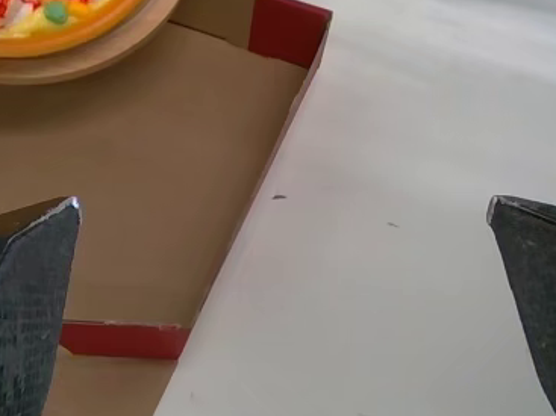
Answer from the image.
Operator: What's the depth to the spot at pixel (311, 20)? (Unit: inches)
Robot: 13.7 in.
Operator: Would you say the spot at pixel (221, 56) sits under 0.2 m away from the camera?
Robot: No.
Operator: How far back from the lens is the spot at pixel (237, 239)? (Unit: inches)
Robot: 11.8 in.
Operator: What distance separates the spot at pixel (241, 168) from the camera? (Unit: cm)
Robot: 32.3 cm.
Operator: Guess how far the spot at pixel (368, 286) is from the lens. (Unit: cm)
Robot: 30.0 cm.
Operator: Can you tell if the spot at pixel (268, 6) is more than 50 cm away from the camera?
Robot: No.
